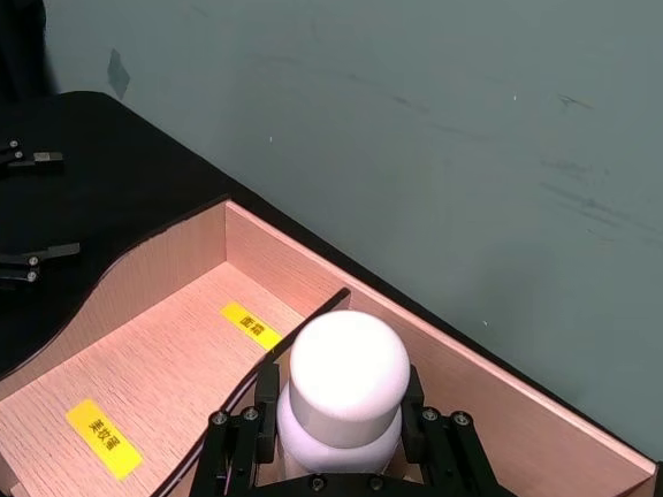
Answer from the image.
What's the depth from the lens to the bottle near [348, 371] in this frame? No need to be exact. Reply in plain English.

The camera is separated from the bottle near [348, 371] by 0.12 m.

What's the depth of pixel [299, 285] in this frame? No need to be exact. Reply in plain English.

The camera is separated from pixel [299, 285] by 0.29 m.

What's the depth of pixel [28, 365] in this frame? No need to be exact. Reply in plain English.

The camera is separated from pixel [28, 365] by 0.24 m.

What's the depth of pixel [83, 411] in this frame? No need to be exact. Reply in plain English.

The camera is separated from pixel [83, 411] by 0.24 m.

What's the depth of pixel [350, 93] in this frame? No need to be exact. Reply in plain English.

The camera is separated from pixel [350, 93] by 0.41 m.

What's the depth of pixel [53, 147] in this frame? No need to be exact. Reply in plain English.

The camera is separated from pixel [53, 147] by 0.58 m.

